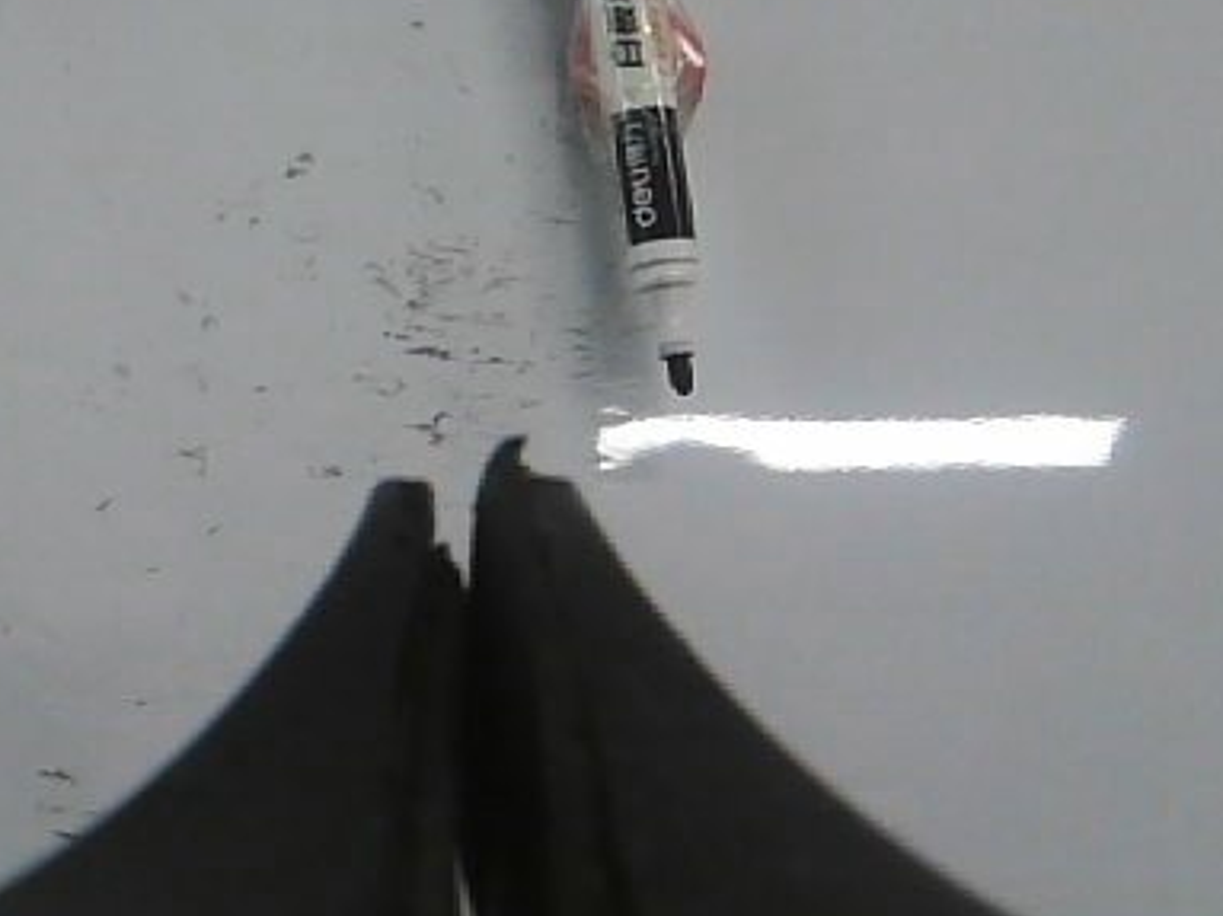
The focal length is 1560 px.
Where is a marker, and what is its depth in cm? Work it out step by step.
Location: (637, 68)
Endpoints: (569, 81), (703, 67)
Size in pixels = √((703 − 569)² + (81 − 67)²) = 135 px
Actual size ≈ 2.8 cm
Depth = focal length × actual size ÷ size in pixels = 1560 × 2.8 ÷ 135 = 32.4 cm
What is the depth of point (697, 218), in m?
0.342
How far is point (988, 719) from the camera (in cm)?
32.2
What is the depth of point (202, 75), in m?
0.347
